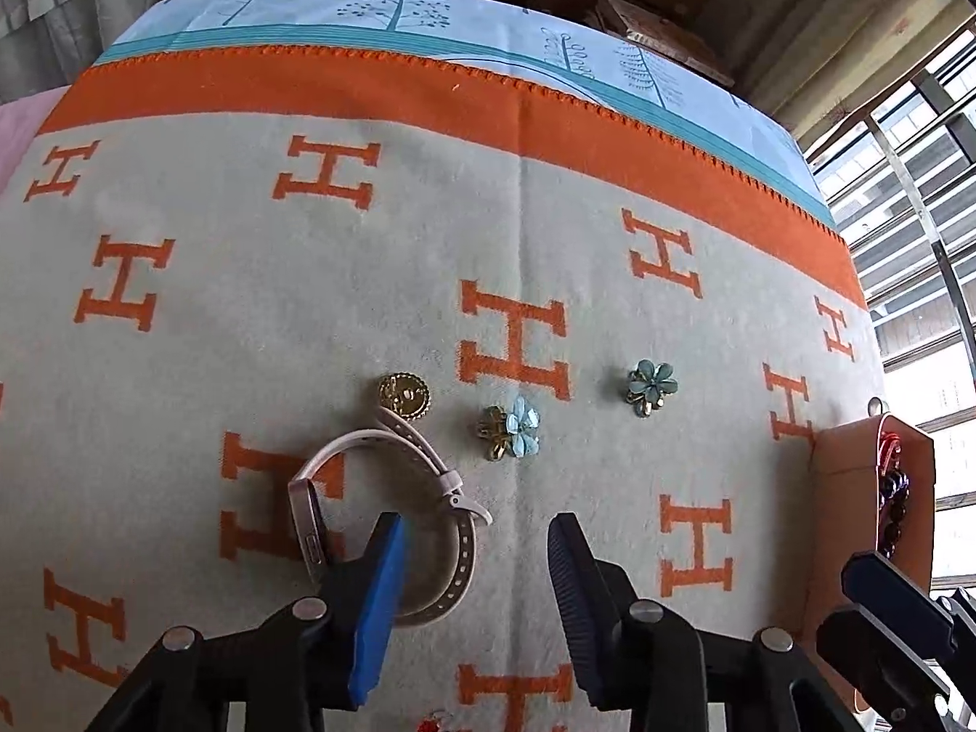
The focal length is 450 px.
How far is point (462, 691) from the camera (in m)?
0.14
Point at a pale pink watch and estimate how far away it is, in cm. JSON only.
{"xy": [394, 496], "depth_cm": 15.2}
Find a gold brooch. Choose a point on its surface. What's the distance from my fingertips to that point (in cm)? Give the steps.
Where the fingertips would meet: at (469, 531), depth ≈ 13.1 cm
Gold brooch: at (405, 396), depth ≈ 15.7 cm
Forward = object depth - fingertip depth = 15.7 - 13.1 = 2.6 cm
Right of the fingertips ≈ -2.3 cm
Down from the fingertips ≈ -4.1 cm
Straight-line distance = √(forward² + right² + down²) = √(2.6² + (-2.3)² + (-4.1)²) = 5.4 cm
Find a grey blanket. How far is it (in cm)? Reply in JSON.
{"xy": [256, 329], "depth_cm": 15.3}
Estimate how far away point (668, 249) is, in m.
0.21
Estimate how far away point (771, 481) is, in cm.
19.5
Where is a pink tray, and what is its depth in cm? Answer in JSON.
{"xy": [852, 474], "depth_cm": 17.5}
